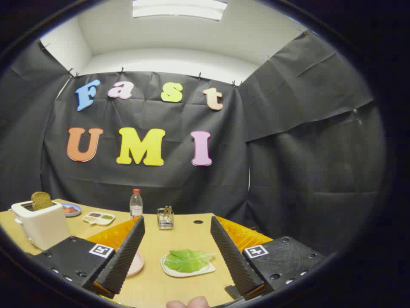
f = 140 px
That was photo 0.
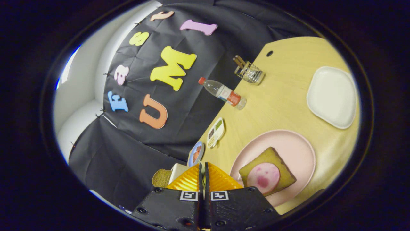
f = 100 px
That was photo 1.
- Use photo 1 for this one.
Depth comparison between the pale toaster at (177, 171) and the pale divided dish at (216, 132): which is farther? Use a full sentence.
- Between the pale toaster at (177, 171) and the pale divided dish at (216, 132), the object deeper in the scene is the pale divided dish.
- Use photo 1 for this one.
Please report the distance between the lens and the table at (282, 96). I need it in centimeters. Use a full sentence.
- The table at (282, 96) has a depth from the camera of 25.4cm.
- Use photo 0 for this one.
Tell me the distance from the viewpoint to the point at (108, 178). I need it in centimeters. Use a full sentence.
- By my estimate, the point at (108, 178) is 78.8cm from the camera.
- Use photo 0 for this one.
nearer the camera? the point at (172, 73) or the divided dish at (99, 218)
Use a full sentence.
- Of the point at (172, 73) and the divided dish at (99, 218), the lower depth value goes to the divided dish at (99, 218).
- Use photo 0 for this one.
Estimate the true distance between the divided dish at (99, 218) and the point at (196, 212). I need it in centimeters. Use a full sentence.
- The real-world distance between the divided dish at (99, 218) and the point at (196, 212) is approximately 74.0cm.
